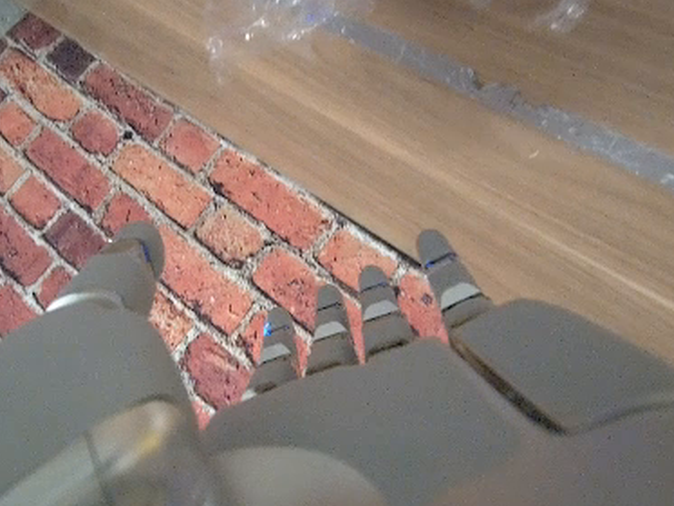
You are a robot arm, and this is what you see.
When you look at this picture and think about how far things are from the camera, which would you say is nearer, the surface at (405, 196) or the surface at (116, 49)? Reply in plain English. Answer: I'd say the surface at (405, 196).
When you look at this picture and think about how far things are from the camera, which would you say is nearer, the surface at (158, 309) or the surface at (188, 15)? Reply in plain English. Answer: I'd say the surface at (188, 15).
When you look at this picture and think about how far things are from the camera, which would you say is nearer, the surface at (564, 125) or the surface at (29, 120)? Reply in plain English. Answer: I'd say the surface at (564, 125).
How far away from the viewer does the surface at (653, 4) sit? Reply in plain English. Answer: About 7.3 in from the camera.
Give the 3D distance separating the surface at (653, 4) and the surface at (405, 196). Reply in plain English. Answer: Estimated: 9.0 in.
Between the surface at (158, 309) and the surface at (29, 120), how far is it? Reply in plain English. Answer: Close to 15.7 in.
